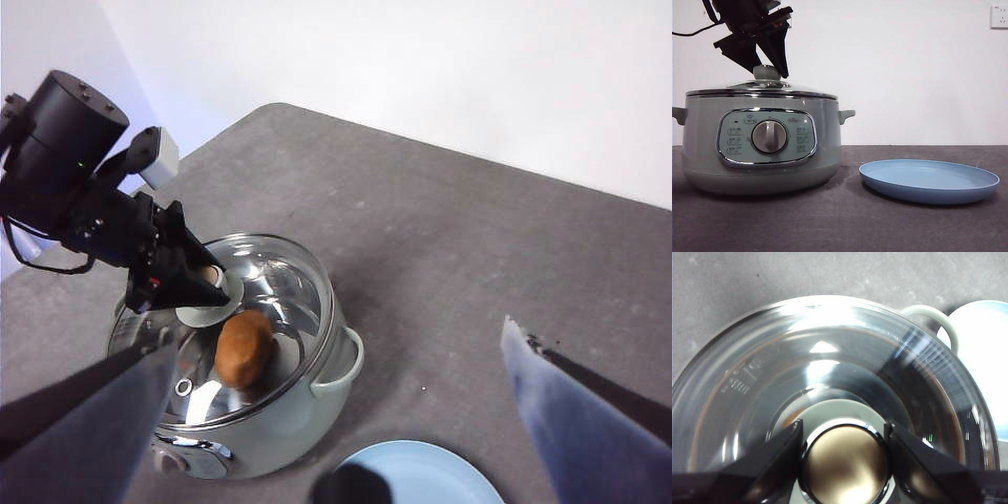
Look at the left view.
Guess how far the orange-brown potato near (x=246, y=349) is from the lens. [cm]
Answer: Roughly 50.9 cm.
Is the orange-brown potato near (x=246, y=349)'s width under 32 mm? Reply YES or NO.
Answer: NO.
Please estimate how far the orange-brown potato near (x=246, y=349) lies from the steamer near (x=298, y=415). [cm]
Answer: About 9.7 cm apart.
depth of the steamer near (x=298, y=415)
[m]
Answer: Its depth is about 0.455 m.
